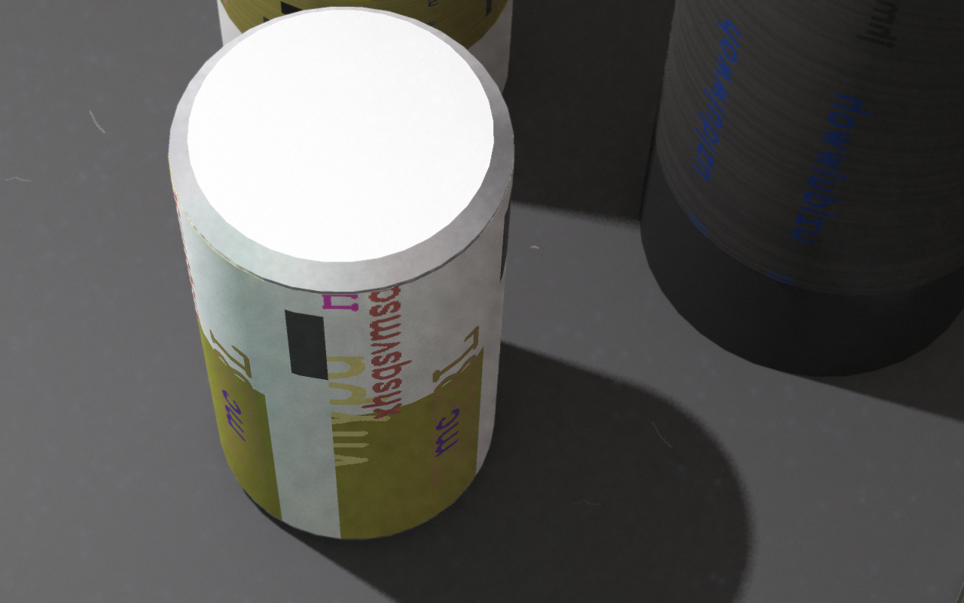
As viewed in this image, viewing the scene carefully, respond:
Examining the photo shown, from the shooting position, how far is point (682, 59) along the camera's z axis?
0.444m

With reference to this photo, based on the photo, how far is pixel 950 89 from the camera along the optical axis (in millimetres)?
396

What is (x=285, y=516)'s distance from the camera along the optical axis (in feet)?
1.533

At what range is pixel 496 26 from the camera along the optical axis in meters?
0.504

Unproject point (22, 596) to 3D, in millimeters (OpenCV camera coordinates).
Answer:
(-105, 68, 465)

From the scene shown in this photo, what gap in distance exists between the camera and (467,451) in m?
0.458

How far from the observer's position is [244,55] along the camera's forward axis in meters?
0.392

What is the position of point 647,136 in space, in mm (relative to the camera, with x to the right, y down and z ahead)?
(44, -44, 534)

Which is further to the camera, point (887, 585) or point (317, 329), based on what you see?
point (887, 585)

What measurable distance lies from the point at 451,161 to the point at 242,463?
4.41 inches

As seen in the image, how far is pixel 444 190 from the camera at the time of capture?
0.378m

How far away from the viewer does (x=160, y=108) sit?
534 mm

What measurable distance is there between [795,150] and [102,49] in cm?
20.9

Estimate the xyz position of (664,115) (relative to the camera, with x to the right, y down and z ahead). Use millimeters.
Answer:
(42, -43, 469)

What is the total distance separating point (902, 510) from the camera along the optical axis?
1.581 ft

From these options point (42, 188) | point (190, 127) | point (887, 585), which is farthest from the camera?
point (42, 188)

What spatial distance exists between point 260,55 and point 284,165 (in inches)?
1.03

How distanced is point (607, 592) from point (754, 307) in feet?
0.248

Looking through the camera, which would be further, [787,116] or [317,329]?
[787,116]

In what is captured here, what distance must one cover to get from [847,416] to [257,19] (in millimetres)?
172

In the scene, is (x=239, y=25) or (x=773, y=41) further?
(x=239, y=25)

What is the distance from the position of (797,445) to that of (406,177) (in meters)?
0.154

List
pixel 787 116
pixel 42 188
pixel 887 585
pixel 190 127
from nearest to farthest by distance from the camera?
pixel 190 127 < pixel 787 116 < pixel 887 585 < pixel 42 188
